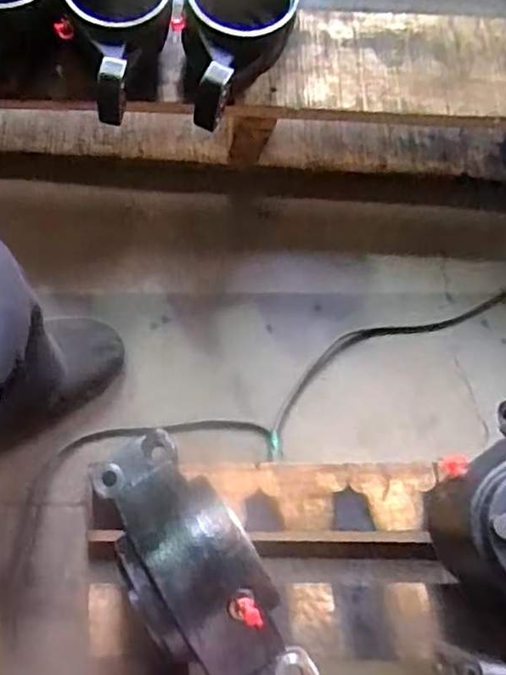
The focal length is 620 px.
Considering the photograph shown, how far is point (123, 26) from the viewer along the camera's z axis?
1.894 feet

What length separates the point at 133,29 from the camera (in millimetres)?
587

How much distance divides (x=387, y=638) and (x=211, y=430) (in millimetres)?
252

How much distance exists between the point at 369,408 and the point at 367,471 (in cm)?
14.3

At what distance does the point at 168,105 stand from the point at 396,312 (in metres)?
0.367

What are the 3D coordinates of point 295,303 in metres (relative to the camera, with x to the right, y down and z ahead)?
(0.046, -0.044, 0.780)

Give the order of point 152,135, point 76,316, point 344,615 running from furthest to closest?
point 152,135
point 76,316
point 344,615

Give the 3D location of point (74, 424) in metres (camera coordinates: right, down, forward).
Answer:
(-0.204, 0.098, 0.690)

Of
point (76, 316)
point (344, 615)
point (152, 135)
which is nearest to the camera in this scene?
point (344, 615)

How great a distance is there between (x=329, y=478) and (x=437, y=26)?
0.549 m

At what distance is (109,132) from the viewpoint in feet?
2.506

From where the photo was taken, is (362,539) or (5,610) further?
(362,539)

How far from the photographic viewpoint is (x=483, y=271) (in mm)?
830

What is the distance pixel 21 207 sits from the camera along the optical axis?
74.5 cm

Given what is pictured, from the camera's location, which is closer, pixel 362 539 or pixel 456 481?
pixel 456 481

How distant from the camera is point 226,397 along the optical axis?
0.737 m

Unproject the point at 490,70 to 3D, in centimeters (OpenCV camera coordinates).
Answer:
(26.3, -30.8, 75.4)

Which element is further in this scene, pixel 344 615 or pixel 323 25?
pixel 323 25

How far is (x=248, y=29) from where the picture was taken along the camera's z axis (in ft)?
1.971

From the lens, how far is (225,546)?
0.483m

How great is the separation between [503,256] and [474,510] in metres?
0.414

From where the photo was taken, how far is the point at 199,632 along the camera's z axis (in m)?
0.475

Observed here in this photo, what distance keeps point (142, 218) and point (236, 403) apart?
25.8 cm
